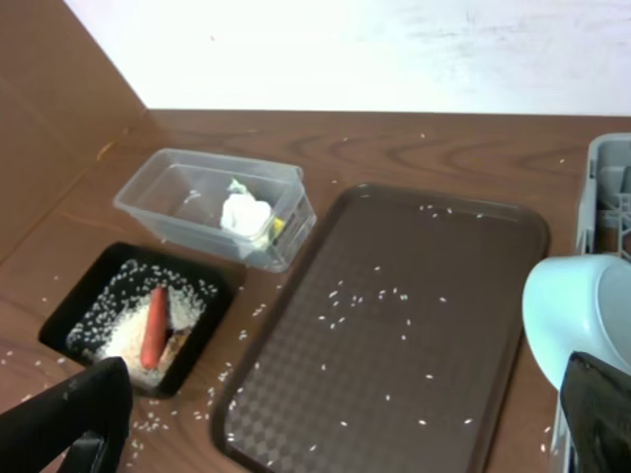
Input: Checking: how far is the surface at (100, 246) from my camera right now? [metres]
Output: approximately 0.816 m
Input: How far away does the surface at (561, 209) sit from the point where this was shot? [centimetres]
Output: approximately 51.5 cm
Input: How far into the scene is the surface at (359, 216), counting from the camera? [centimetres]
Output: approximately 62.5 cm
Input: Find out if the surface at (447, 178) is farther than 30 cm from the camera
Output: yes
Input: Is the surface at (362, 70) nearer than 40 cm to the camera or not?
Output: no
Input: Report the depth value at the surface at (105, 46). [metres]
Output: approximately 0.982 m
